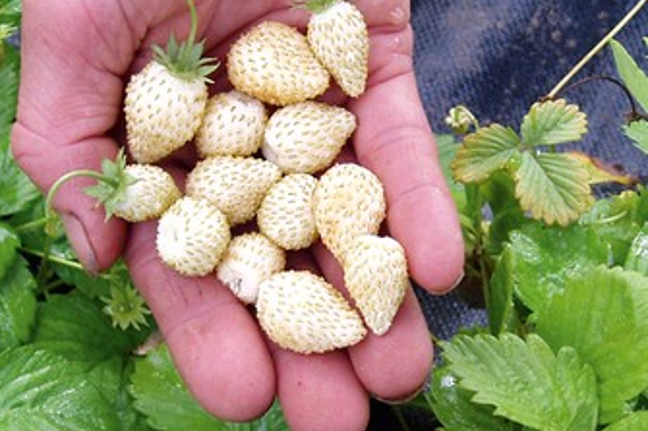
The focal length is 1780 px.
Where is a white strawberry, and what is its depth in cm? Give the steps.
Location: (167, 95)
Edges: (146, 161), (194, 4)
Size in the image = √((194 − 146)² + (161 − 4)²) = 164 px
True size ≈ 3.4 cm
Distance from the camera = focal length × true size ÷ size in the image = 1780 × 3.4 ÷ 164 = 36.9 cm
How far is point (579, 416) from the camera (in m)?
0.335
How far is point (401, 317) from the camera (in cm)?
36.1
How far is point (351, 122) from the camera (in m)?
0.383
